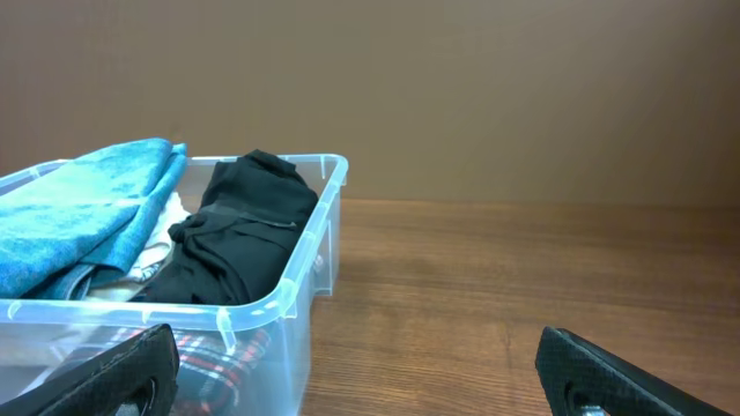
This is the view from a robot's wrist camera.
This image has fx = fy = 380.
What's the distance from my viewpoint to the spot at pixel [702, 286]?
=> about 39.8 cm
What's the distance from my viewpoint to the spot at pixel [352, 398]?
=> about 29.6 cm
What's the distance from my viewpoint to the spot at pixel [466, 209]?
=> about 58.7 cm
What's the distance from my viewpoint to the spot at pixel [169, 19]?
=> about 56.5 cm
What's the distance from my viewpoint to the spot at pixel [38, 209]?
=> about 34.9 cm
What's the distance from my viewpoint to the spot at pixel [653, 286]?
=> about 40.1 cm
